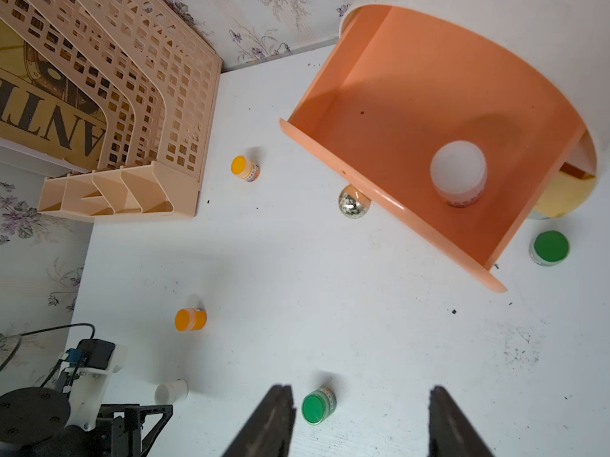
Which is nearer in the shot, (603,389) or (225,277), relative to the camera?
(603,389)

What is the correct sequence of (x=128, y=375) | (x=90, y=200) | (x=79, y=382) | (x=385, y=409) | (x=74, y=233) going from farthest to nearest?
(x=74, y=233)
(x=90, y=200)
(x=128, y=375)
(x=79, y=382)
(x=385, y=409)

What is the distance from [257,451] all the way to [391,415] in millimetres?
348

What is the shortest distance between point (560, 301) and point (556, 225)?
79 millimetres

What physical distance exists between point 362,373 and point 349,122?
289mm

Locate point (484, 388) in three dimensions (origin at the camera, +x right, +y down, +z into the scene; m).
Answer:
(0.199, 0.166, 0.310)

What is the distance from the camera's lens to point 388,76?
25.1 cm

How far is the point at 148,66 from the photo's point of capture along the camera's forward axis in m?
0.532

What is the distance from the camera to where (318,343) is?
16.64 inches

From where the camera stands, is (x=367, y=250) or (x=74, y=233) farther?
(x=74, y=233)

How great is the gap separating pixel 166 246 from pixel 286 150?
0.292m

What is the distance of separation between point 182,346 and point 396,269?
38.6 cm

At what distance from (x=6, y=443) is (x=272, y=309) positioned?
0.892 feet

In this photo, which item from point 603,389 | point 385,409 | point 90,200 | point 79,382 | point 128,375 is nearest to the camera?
point 603,389

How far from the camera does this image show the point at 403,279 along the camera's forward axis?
0.379 meters

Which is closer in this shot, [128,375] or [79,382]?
[79,382]

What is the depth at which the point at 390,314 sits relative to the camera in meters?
0.379

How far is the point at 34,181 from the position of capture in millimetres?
723

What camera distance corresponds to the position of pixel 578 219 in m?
0.293

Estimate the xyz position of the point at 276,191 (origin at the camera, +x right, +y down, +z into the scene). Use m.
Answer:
(-0.042, -0.057, 0.515)

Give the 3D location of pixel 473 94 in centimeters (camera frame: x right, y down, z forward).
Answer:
(12.5, -9.2, 20.8)

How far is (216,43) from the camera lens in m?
0.628

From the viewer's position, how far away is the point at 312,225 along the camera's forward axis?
1.530 ft
